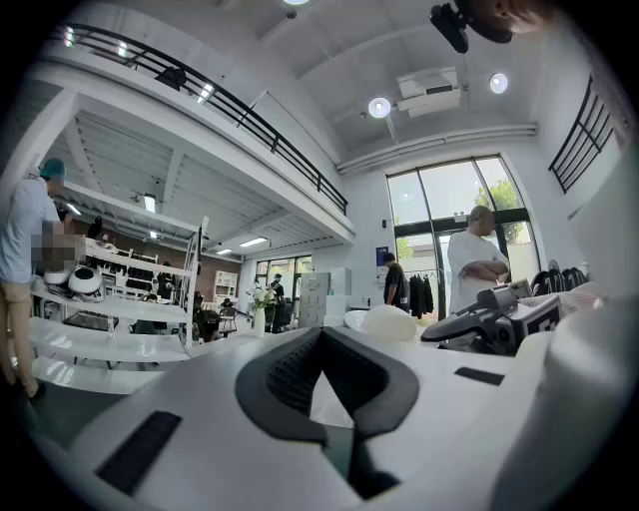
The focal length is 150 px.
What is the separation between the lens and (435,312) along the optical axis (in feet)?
8.799

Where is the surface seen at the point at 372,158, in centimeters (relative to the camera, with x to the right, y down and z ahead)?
(154.5, -277.4, 373.3)

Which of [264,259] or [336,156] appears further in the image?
[264,259]

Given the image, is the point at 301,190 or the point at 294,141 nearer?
the point at 301,190

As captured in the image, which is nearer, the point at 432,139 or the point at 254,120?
the point at 254,120

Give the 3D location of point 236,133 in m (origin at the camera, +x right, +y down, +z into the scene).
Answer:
(-0.944, -1.404, 1.323)

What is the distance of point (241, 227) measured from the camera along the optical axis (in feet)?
12.175

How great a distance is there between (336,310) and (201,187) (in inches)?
143.26

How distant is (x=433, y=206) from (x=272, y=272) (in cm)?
556.3

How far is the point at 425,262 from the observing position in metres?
3.027

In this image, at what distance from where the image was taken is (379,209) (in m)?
3.690

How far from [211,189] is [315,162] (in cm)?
241.7

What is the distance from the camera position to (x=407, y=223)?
133.99 inches

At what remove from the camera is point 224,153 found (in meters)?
1.322

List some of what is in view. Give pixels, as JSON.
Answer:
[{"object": "plate", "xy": [354, 319]}]

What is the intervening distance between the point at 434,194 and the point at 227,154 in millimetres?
4389

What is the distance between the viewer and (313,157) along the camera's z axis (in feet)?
10.888

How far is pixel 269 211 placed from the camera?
2961mm
